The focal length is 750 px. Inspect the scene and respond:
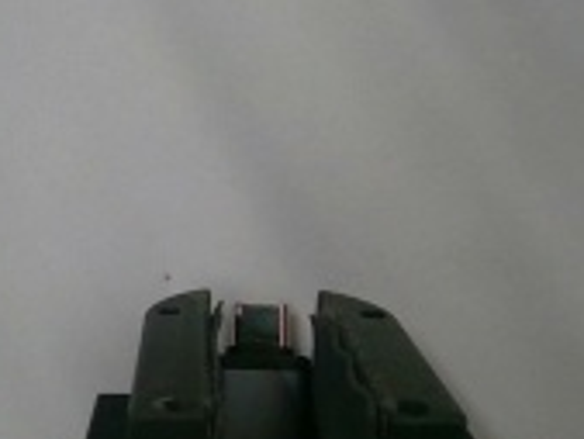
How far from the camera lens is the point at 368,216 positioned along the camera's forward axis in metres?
0.12

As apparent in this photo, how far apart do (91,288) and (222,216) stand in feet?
0.08

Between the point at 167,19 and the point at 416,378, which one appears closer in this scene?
the point at 416,378

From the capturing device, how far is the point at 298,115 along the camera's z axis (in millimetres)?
128

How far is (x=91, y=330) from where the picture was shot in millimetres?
113

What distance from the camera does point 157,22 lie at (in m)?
0.13

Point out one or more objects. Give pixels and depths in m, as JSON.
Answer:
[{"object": "small block", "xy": [260, 330], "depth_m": 0.098}]

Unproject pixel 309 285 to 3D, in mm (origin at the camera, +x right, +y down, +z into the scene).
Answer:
(2, 10, 118)

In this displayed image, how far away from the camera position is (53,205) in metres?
0.12

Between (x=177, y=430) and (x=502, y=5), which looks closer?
(x=177, y=430)

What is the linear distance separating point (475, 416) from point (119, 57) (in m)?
0.08

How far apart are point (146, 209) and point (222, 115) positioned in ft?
0.07

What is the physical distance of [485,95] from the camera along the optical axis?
0.13 metres

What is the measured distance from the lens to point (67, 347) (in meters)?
0.11

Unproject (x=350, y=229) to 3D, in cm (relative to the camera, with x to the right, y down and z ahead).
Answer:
(0.9, 0.2, 12.2)

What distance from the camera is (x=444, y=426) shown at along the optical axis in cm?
7.0

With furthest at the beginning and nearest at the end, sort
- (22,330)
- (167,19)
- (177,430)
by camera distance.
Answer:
(167,19)
(22,330)
(177,430)
